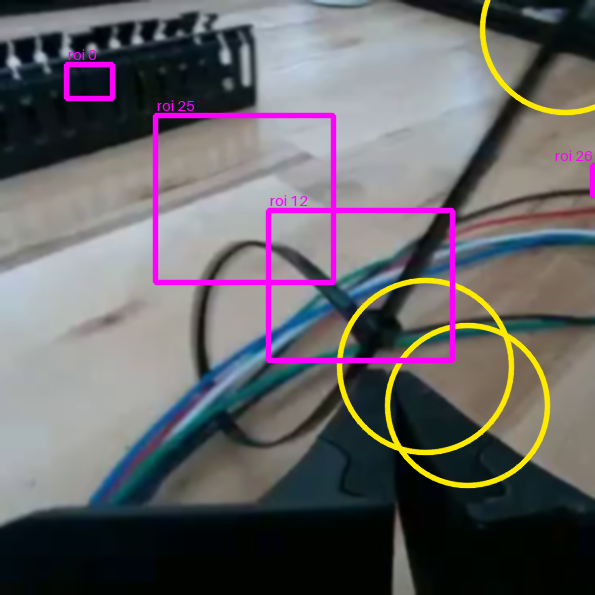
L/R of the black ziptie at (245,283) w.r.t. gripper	left
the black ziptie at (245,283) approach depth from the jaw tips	108 millimetres
